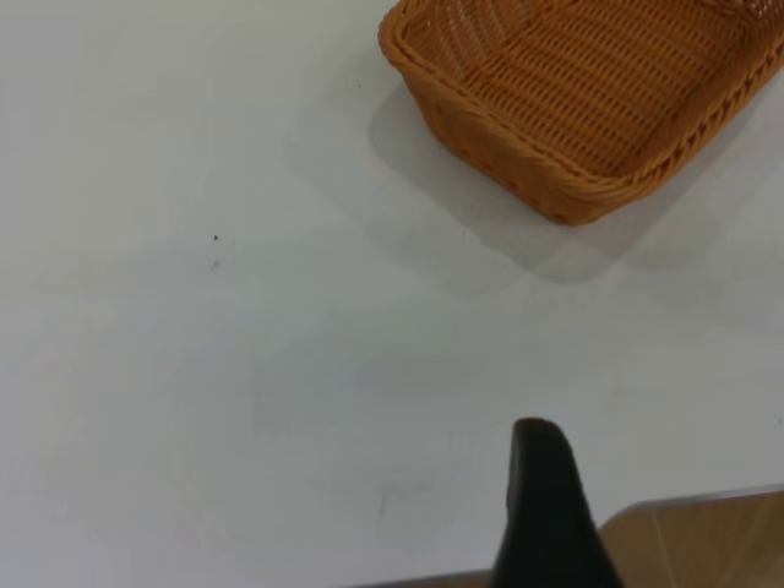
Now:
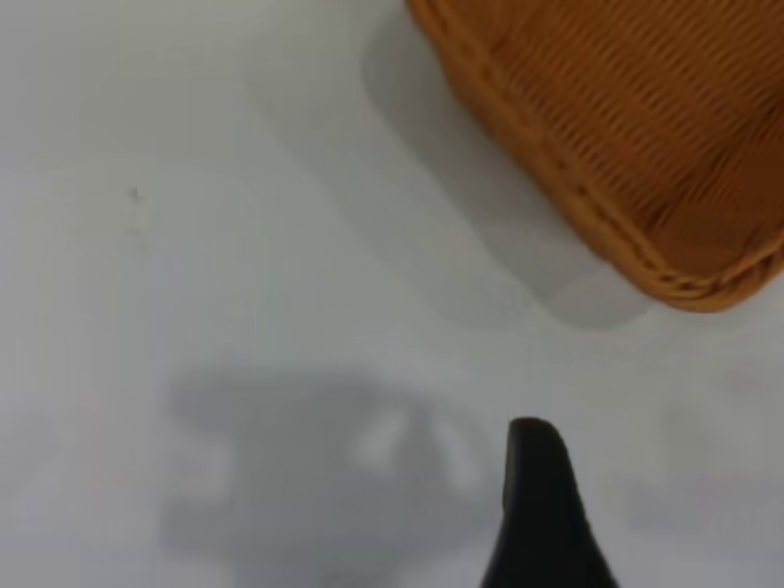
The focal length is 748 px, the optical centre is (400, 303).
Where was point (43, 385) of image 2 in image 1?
[156, 373]
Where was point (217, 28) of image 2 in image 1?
[264, 132]
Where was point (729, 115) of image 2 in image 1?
[642, 122]
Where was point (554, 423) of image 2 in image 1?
[556, 353]
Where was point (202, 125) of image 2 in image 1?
[259, 191]
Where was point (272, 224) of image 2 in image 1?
[315, 245]
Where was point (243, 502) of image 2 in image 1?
[315, 440]
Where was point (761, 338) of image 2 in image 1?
[713, 271]
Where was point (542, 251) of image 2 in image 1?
[522, 235]
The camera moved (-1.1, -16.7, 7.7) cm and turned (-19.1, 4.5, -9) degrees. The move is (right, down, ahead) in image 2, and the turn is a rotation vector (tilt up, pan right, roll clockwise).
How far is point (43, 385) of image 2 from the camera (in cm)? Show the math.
In image 1: (156, 373)
Lens distortion: small
Corrected for the turn = (156, 373) rotated by (19.1, -4.5, 9) degrees = (91, 72)
Shift in y = 72 - 385 = -313 px
Pixels from centre = 72 - 303 = -231 px
Depth = (focal length * move down - pixels from centre * move ahead) / shift = (748 * (-16.7) - (-231) * 7.7) / (-313) = (-12491.6 - (-1778.7)) / (-313) = -10712.9 / (-313) = 34.2 cm
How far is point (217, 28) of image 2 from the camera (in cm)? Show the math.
In image 1: (264, 132)
Lens distortion: small
Corrected for the turn = (264, 132) rotated by (19.1, -4.5, 9) degrees = (231, -199)
Shift in y = -199 - 28 = -227 px
Pixels from centre = -199 - 303 = -502 px
Depth = (focal length * move down - pixels from centre * move ahead) / shift = (748 * (-16.7) - (-502) * 7.7) / (-227) = (-12491.6 - (-3865.4)) / (-227) = -8626.2 / (-227) = 38.0 cm
